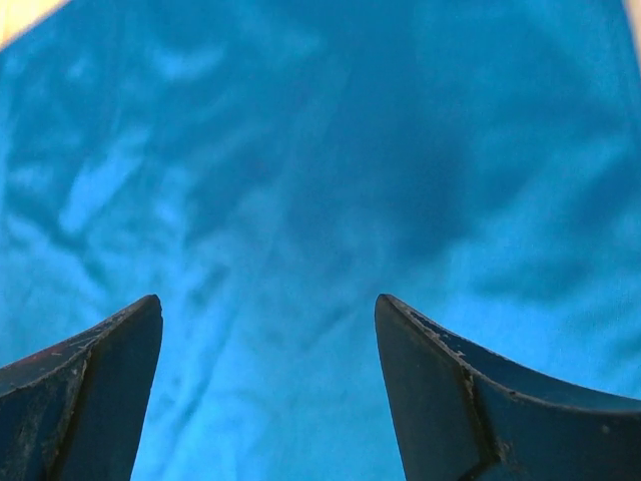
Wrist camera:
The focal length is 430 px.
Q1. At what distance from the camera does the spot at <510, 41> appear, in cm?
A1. approximately 17.9 centimeters

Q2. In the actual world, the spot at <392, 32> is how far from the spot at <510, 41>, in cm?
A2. approximately 4.7 centimeters

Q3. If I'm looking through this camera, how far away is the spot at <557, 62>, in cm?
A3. approximately 17.6 centimeters

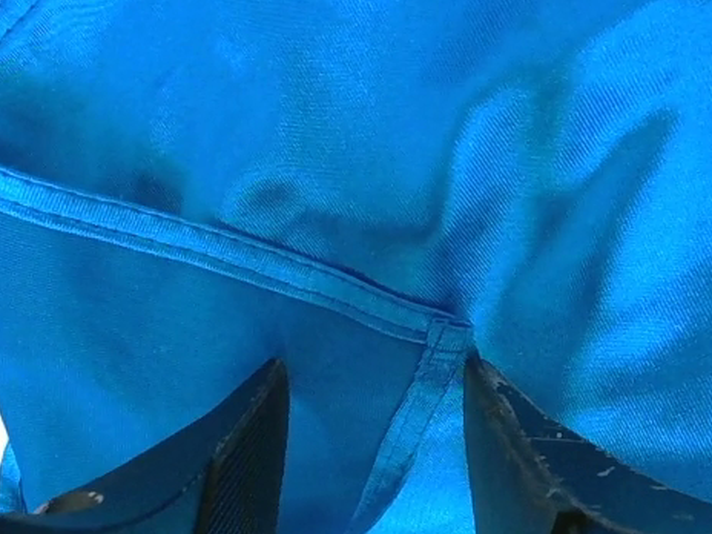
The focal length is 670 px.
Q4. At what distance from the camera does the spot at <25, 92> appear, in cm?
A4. approximately 14.1 centimeters

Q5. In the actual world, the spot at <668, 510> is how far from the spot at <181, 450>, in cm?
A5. approximately 6.3 centimeters

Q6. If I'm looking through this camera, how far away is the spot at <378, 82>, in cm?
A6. approximately 12.9 centimeters

